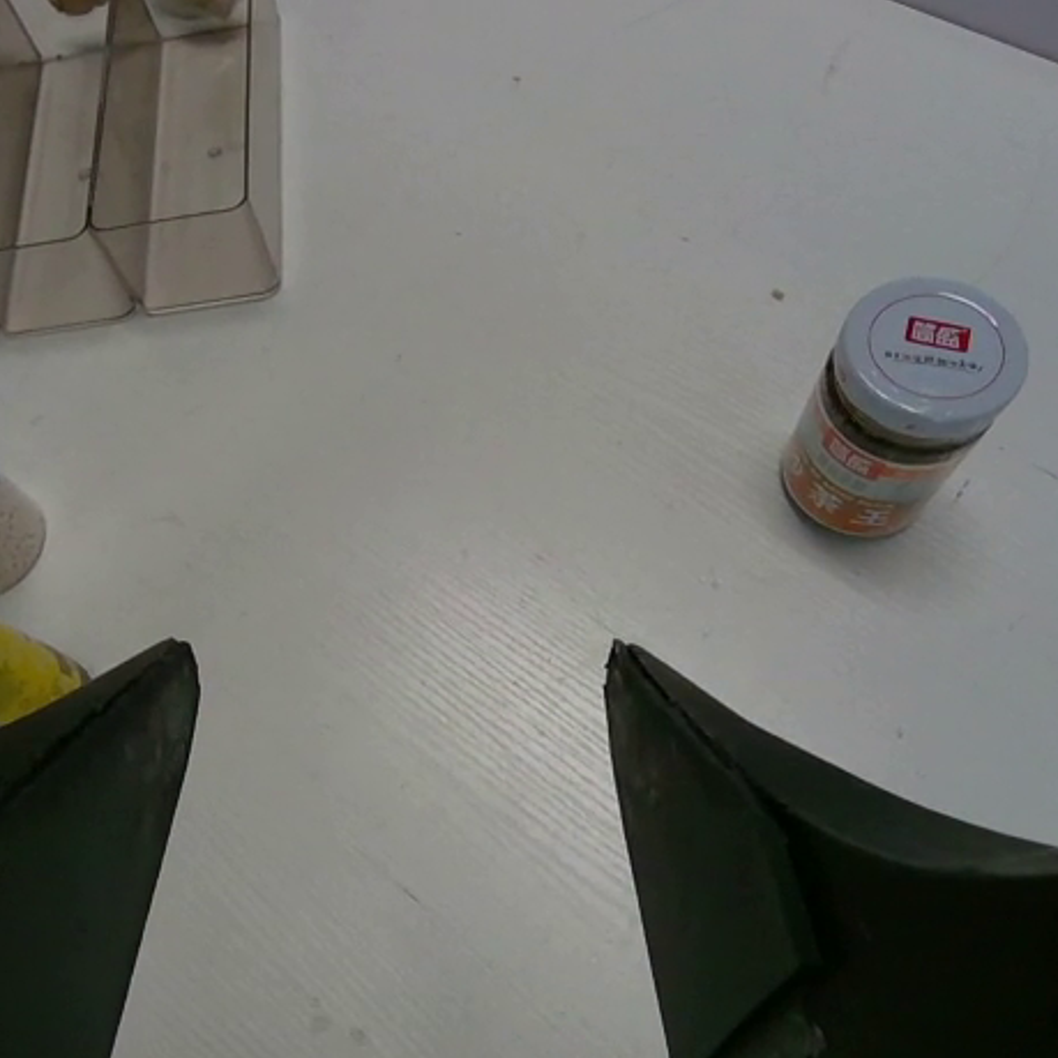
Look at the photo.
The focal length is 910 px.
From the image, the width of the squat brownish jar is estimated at 2.3 inches.
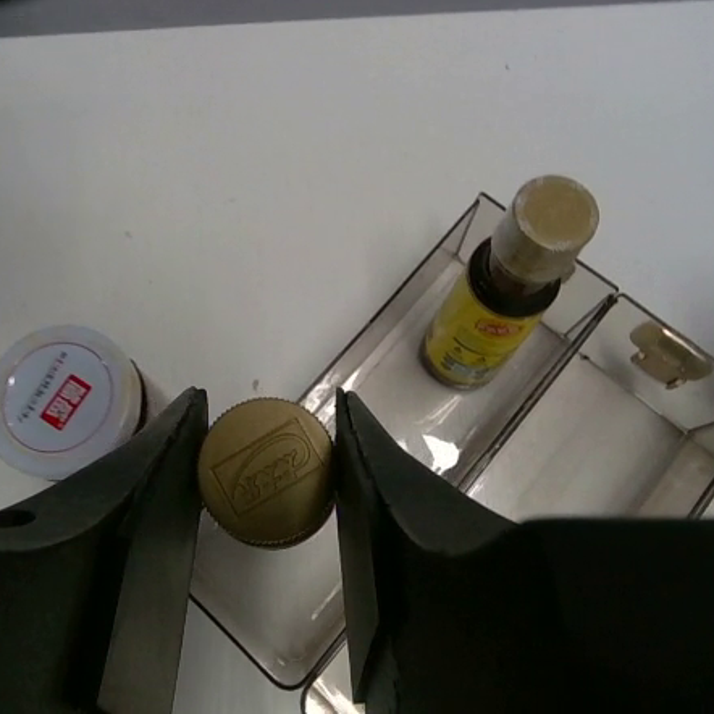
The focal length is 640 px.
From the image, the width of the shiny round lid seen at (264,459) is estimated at 1.0 inches.
